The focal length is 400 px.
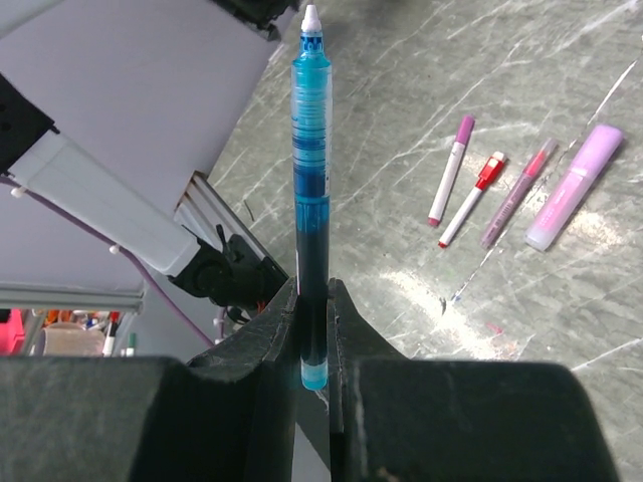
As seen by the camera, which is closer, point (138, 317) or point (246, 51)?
point (246, 51)

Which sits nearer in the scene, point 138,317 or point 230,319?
point 230,319

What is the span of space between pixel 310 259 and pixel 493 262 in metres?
0.321

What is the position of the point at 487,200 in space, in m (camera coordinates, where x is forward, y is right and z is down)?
(0.402, 0.162, -0.039)

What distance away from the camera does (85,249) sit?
0.709m

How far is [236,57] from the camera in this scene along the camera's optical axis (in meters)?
0.677

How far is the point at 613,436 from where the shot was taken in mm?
306

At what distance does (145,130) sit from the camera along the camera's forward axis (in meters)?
0.658

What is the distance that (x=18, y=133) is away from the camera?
0.993 feet

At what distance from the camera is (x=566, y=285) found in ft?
1.131

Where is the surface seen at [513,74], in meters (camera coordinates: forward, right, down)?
(0.408, 0.193, -0.171)

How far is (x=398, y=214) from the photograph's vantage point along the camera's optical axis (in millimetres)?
465

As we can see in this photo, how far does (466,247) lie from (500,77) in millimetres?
185

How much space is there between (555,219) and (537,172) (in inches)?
2.05

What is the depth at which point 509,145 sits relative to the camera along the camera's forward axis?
0.398m

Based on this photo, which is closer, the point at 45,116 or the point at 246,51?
the point at 45,116

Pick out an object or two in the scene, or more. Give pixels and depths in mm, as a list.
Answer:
- lilac marker [575,189]: 340 mm
- red-ended pen [469,205]: 406 mm
- thin pink pen [517,193]: 375 mm
- blue pen [310,151]: 98 mm
- pink-ended pen [449,171]: 423 mm

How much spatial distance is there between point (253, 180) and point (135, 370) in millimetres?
636
